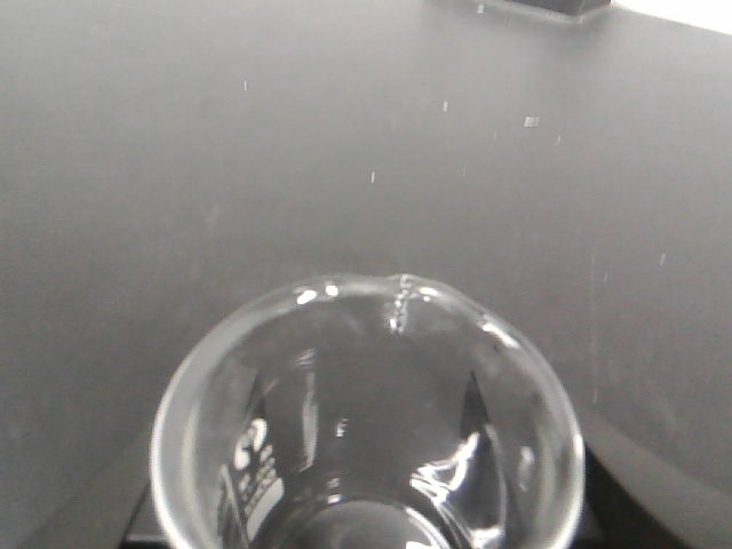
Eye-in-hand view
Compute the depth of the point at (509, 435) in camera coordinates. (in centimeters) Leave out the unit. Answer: 9.6
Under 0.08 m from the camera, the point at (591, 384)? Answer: No.
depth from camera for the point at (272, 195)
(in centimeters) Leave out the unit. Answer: 24.6
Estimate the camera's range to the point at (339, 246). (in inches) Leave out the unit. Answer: 8.7
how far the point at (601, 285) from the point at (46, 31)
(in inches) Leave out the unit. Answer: 14.7
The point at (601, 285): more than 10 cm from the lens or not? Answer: Yes.
